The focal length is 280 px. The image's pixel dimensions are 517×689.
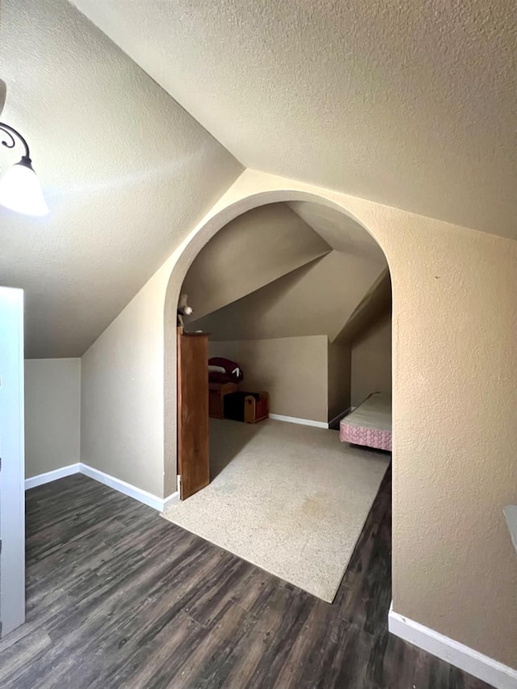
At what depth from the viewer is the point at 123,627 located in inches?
52.9

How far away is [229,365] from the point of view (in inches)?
193

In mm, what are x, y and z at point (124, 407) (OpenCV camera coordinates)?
(-1169, 551, 2486)

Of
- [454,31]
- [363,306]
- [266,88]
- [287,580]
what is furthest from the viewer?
[363,306]

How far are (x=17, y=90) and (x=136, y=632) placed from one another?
2251 mm

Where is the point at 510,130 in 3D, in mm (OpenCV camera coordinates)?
(494, -421, 559)

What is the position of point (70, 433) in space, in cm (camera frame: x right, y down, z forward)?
(-190, 90, 288)

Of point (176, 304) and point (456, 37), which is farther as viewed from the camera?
point (176, 304)

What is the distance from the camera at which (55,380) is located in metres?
2.75

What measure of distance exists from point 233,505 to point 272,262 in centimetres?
219

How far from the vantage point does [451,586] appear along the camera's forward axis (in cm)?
120

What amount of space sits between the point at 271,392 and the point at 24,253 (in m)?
4.01

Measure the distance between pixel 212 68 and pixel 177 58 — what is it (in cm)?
14

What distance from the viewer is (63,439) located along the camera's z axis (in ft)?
9.27

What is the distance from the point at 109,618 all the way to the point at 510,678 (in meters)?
1.73

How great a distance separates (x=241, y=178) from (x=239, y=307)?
8.68 feet

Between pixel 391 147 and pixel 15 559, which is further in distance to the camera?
pixel 15 559

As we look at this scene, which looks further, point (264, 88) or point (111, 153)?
point (111, 153)

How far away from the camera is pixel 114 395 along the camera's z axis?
259cm

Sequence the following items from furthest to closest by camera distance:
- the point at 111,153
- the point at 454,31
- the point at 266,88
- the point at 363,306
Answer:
the point at 363,306, the point at 111,153, the point at 266,88, the point at 454,31

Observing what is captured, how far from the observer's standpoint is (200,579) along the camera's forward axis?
1.61 metres

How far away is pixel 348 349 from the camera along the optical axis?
533 centimetres

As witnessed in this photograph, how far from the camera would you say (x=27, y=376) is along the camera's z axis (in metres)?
2.58
